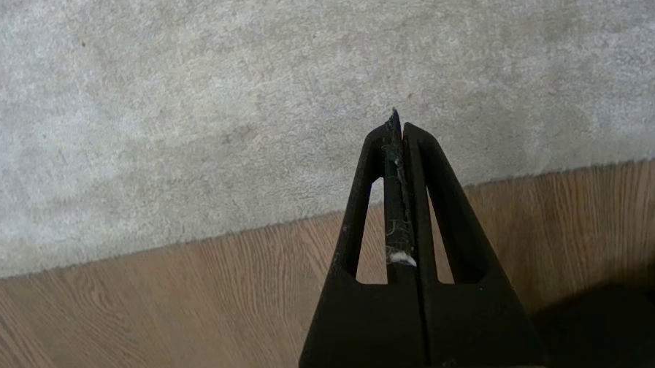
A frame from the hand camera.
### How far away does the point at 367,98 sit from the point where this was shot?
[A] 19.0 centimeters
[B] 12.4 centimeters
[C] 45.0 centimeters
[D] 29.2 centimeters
[C] 45.0 centimeters

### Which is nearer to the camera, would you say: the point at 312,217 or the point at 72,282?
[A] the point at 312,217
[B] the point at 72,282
[A] the point at 312,217

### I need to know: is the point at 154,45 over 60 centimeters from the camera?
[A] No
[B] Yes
[A] No

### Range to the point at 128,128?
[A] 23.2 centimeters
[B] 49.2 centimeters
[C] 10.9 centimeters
[B] 49.2 centimeters

